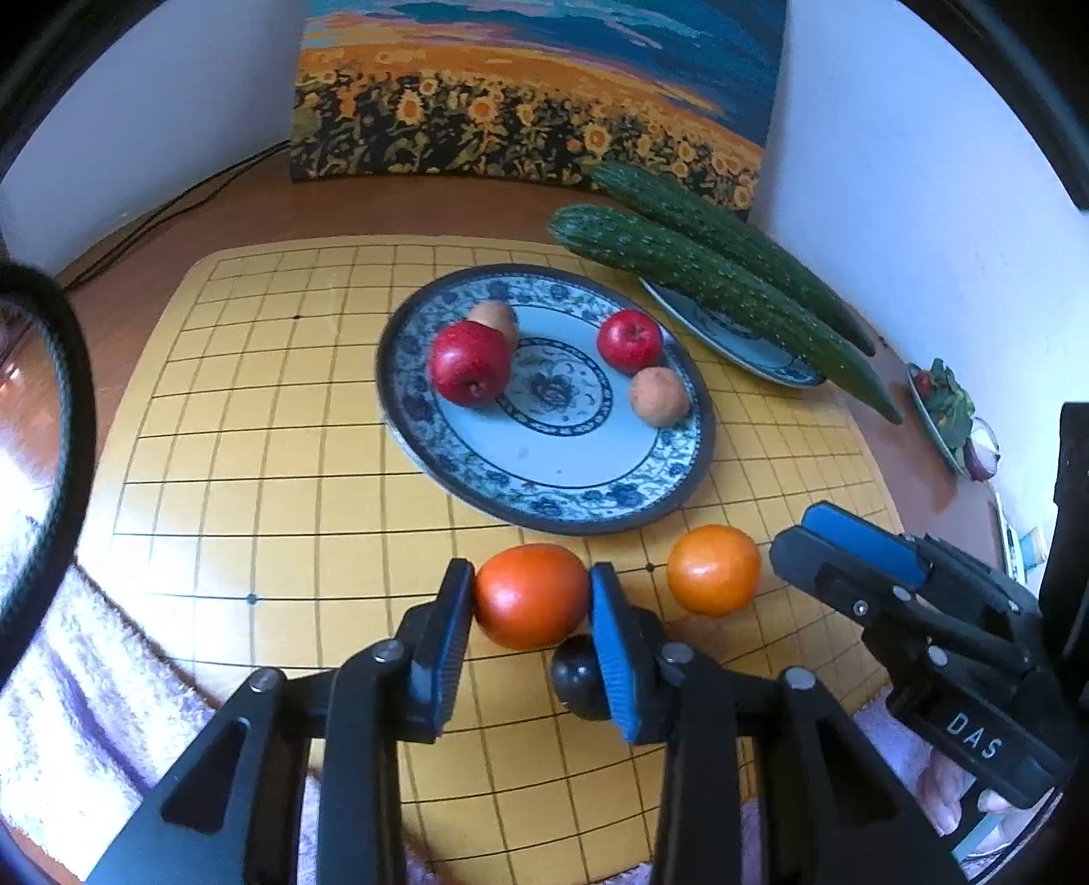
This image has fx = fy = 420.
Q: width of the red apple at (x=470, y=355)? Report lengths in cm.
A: 3.0 centimeters.
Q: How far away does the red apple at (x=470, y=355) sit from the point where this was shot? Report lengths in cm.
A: 14.1 centimeters.
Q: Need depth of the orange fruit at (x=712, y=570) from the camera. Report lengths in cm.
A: 12.4 centimeters.
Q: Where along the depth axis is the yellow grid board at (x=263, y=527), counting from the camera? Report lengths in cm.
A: 12.3 centimeters.
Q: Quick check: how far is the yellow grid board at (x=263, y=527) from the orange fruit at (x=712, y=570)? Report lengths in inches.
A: 6.0 inches.
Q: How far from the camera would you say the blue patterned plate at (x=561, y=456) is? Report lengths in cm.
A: 16.2 centimeters.
